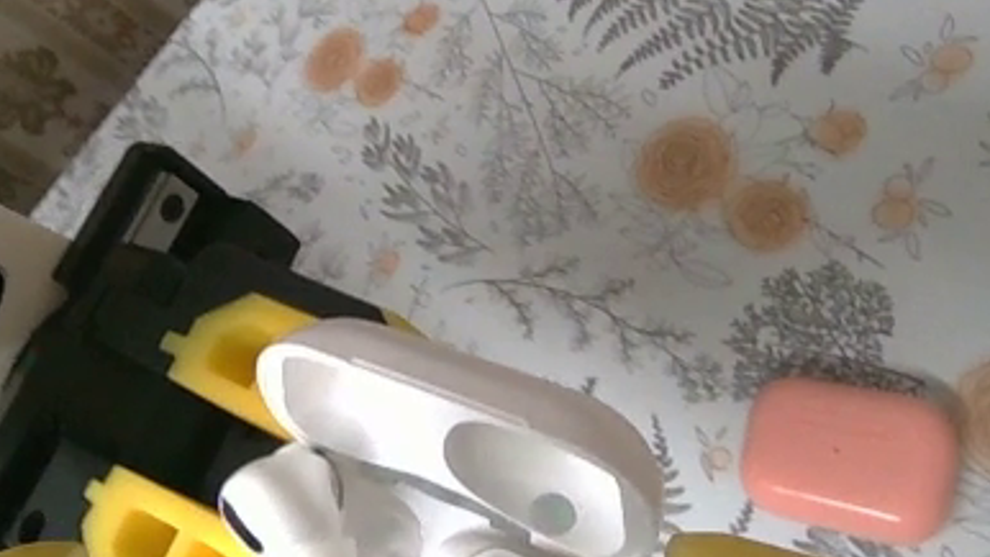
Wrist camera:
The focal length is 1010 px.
[request] I'm about to grab the coral-pink pebble-like case. How wide is it?
(A) 2.1 centimeters (B) 4.1 centimeters
[reply] B
[request] How far is the coral-pink pebble-like case from where the picture was taken?
(A) 6.3 centimeters (B) 13.7 centimeters (C) 29.6 centimeters
[reply] C
